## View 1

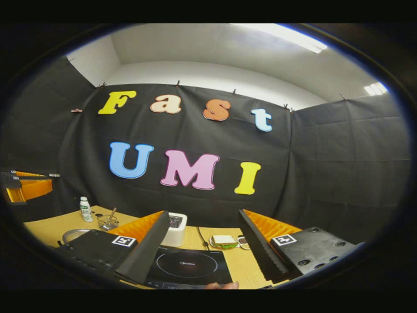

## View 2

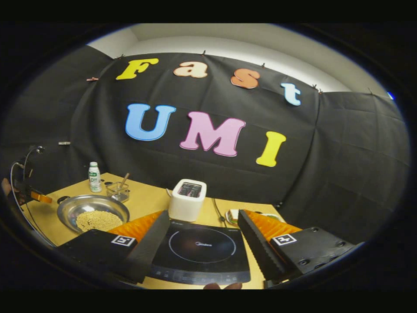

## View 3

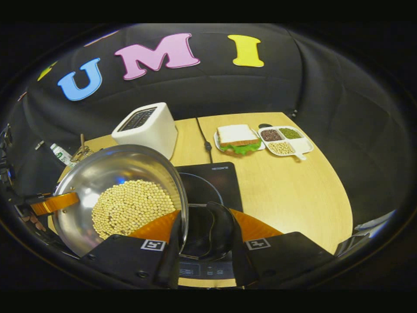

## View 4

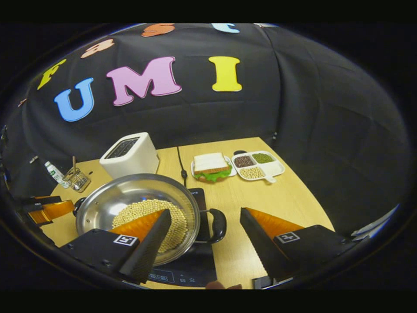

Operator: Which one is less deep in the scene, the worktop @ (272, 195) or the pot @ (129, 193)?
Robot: The pot.
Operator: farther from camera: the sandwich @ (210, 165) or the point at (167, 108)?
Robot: The point at (167, 108).
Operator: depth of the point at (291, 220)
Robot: 0.233m.
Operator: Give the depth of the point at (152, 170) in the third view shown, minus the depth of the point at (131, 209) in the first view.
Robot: -0.567m.
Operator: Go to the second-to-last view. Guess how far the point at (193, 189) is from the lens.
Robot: 0.235m.
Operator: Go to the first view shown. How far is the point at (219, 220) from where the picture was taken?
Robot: 0.814m.
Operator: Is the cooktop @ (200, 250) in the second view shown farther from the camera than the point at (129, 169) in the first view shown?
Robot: No.
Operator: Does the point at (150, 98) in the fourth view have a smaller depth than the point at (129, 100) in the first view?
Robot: Yes.
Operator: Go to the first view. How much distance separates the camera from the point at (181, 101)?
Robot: 0.894m.
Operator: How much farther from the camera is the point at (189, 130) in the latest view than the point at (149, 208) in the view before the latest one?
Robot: 0.502m.
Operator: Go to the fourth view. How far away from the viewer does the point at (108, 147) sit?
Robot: 0.622m.
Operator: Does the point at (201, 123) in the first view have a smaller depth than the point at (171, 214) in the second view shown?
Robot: No.
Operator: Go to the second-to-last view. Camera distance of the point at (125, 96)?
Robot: 0.484m.
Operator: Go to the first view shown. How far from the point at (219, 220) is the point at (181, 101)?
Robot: 1.012m.
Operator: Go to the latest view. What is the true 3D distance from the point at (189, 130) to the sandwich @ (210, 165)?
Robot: 0.358m.
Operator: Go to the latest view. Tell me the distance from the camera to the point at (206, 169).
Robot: 0.366m.
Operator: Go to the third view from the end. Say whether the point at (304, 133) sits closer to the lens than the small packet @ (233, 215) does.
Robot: No.
